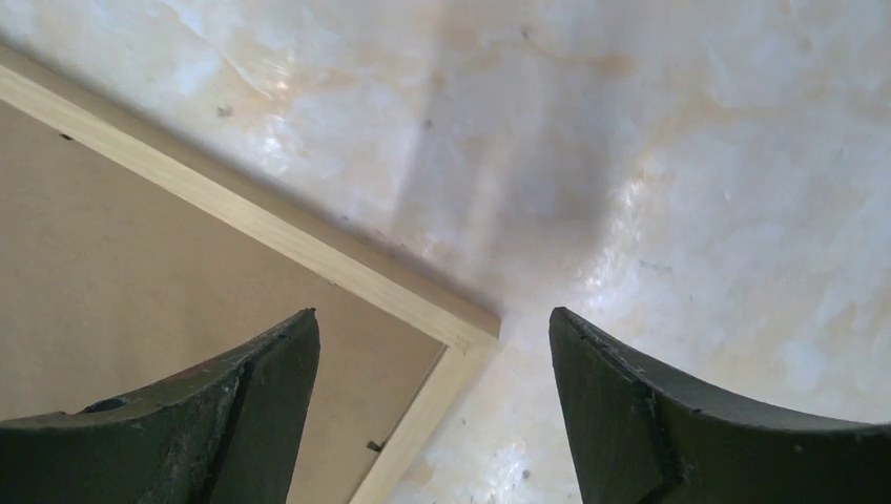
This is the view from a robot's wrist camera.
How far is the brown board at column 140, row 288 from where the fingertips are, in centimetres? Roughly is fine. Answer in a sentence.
From the fingertips, the distance to the brown board at column 140, row 288 comes to 18 centimetres.

